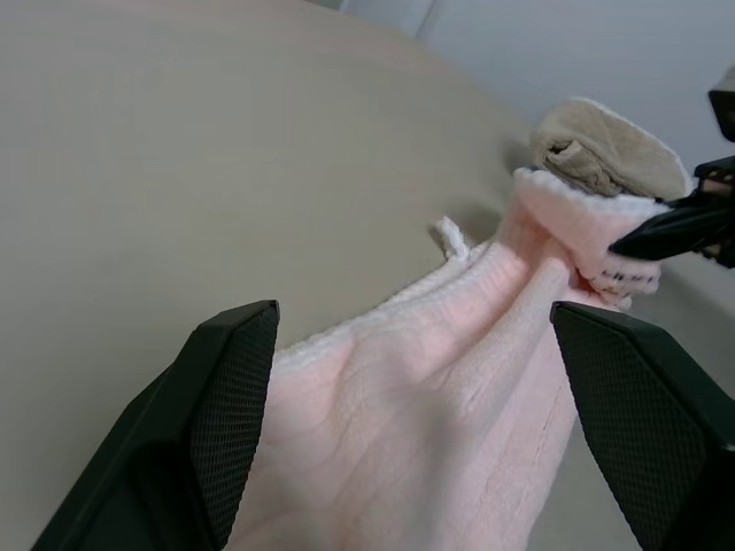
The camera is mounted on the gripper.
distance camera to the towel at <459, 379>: 19 centimetres
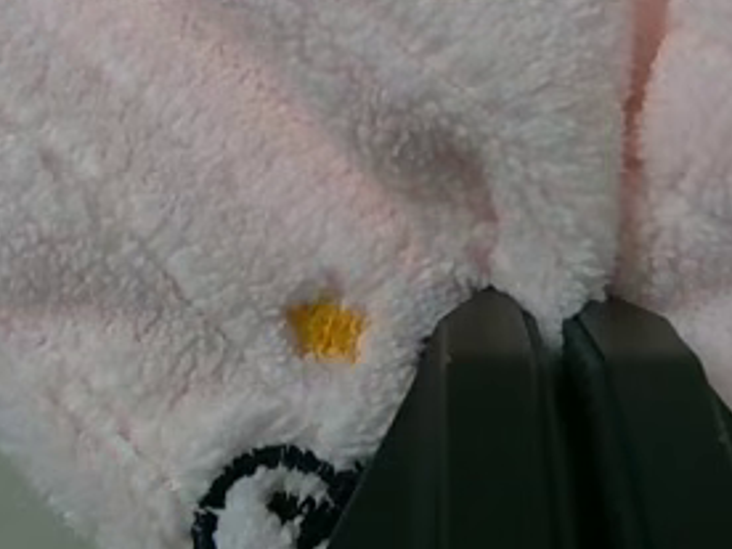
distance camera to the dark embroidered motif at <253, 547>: 10 centimetres
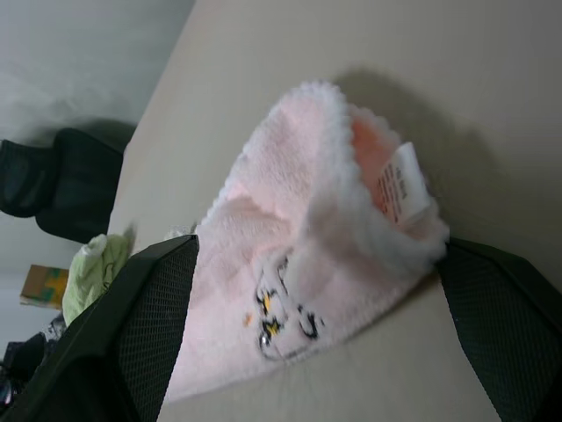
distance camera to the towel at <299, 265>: 12 centimetres
